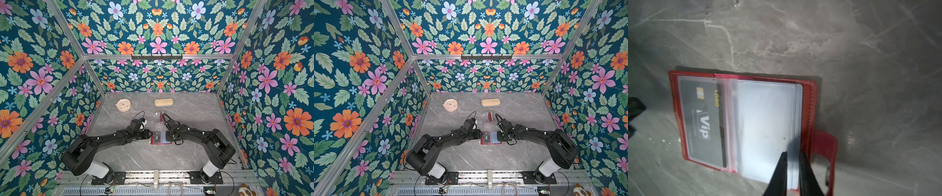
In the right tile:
Estimate the distance between the camera and point [780, 167]. [cm] Digits only.
7.3
Depth estimate for point [806, 147], please. [cm] Digits only.
10.0
does point [907, 33] exceed 16 centimetres in distance from the camera
Write 1 for yes and 0 for no.
0
